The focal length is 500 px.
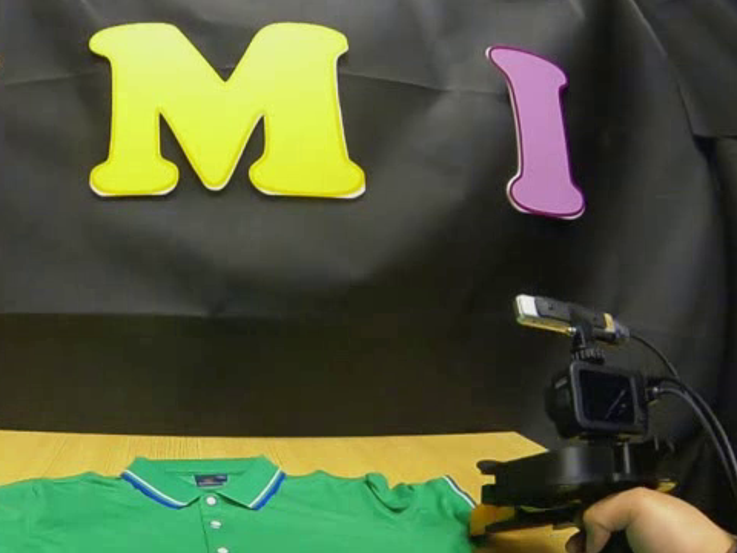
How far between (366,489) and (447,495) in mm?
89

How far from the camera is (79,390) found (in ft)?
1.543

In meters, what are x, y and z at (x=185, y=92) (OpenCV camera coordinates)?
(-0.189, -0.259, 0.536)

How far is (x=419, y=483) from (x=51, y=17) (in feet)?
2.522

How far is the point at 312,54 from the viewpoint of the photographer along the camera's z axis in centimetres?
59.6

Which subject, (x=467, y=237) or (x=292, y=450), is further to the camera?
(x=467, y=237)

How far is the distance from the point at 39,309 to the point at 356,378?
0.394 meters

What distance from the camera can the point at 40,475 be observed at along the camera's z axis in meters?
0.347

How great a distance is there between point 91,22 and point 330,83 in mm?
312

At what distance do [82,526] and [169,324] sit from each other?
280mm

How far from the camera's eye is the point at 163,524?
1.042 feet

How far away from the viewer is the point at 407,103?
0.630m

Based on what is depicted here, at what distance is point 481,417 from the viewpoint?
0.691m

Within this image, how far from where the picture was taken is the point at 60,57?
1.586 ft

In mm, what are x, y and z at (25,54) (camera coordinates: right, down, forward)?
(-369, -356, 466)

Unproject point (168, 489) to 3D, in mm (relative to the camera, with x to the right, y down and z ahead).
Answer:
(-168, 215, 370)

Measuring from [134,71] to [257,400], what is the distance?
480mm

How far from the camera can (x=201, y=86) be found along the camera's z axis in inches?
21.42

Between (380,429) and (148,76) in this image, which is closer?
(148,76)

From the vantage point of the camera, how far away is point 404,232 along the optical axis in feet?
2.029
